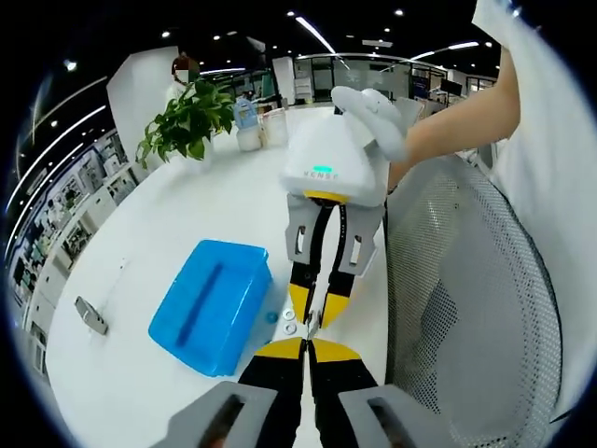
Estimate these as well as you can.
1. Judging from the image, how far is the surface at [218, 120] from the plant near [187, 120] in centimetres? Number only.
11.5
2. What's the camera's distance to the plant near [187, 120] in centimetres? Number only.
40.9
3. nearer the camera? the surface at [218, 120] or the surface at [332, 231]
surface at [332, 231]
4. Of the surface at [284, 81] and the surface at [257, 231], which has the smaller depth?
surface at [257, 231]
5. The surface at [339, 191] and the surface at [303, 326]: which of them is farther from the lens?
surface at [303, 326]
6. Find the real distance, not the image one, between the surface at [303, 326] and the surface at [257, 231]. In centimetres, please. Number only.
19.4
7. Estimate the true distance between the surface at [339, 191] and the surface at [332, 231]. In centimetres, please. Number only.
22.8
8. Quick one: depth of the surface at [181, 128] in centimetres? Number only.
43.6
